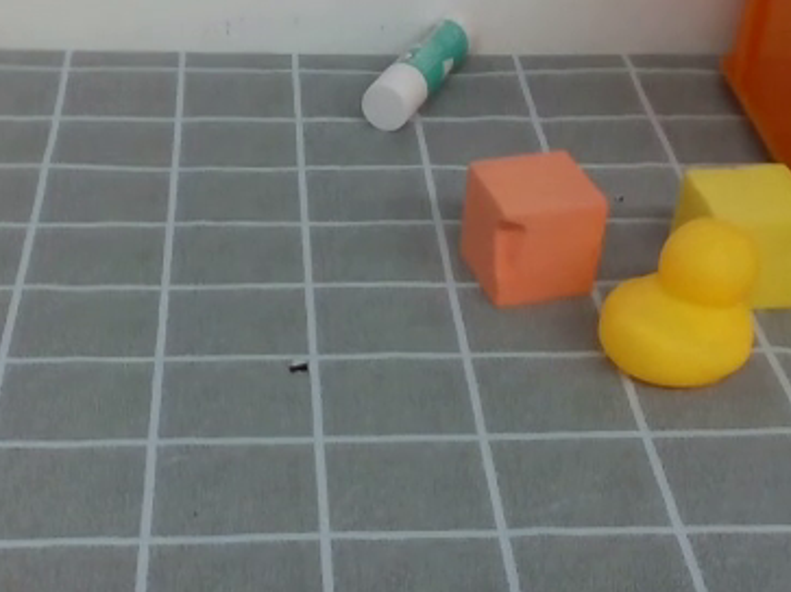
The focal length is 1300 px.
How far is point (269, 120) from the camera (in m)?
0.540
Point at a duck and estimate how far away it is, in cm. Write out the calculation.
Position in the image: (676, 327)
Edge pixels: (672, 387), (682, 226)
Size in pixels = sqrt((682 - 672)^2 + (387 - 226)^2) = 161 px
Actual size: about 5.0 cm
Distance from the camera = focal length * actual size / size in pixels = 1300 * 5.0 / 161 = 40.4 cm
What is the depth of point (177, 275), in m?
0.454
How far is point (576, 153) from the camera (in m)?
0.523
